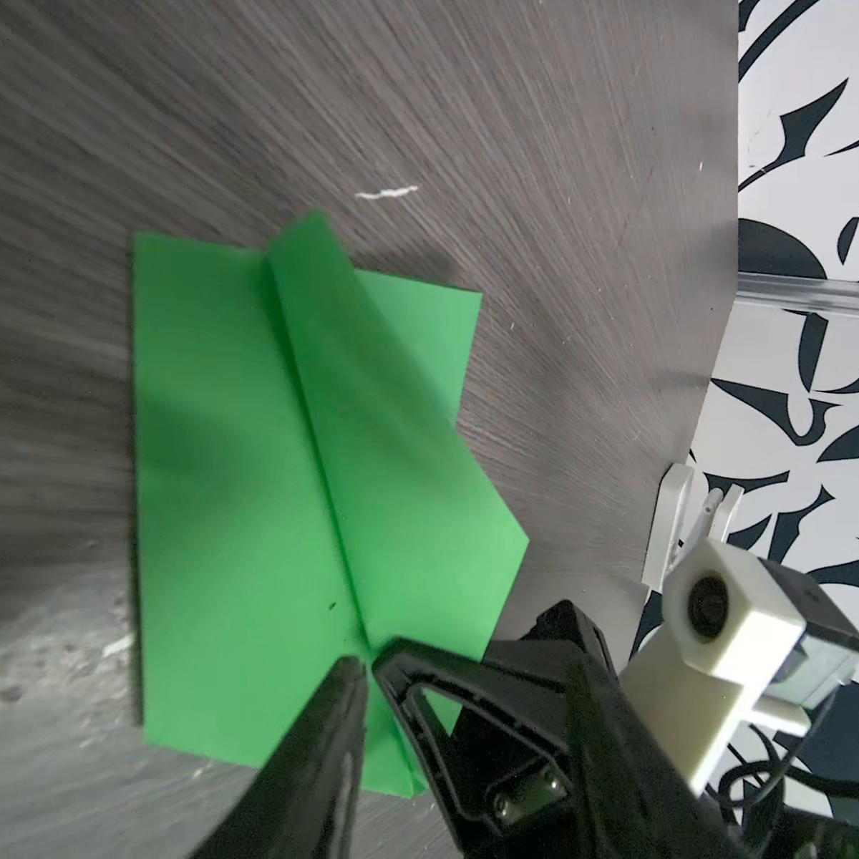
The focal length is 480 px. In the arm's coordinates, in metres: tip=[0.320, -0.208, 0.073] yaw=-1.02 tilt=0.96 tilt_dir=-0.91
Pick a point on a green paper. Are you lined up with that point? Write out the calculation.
Green paper: at (253, 618)
Where the gripper would land if lowered straight down: (273, 571)
Gap right in the picture ≈ -0.007 m
Gap up in the picture ≈ -0.010 m
Picture right, in the arm's axes = (cos(yaw), sin(yaw)) = (cos(-1.02), sin(-1.02)) = (0.523, -0.852)
Picture up, in the arm's axes = (-sin(yaw), cos(yaw)) = (0.852, 0.523)
Move = gap right × picture right + gap up × picture up = -0.007 × (0.523, -0.852) + (-0.010) × (0.852, 0.523) = (-0.012, 0.001) m
Goal = tip + move = (0.320, -0.208) + (-0.012, 0.001) = (0.308, -0.207) m
Length of the move = √((-0.012)² + 0.001²) = 0.012 m
Lined up (within 0.02 m)? 0.012 < 0.02, so yes
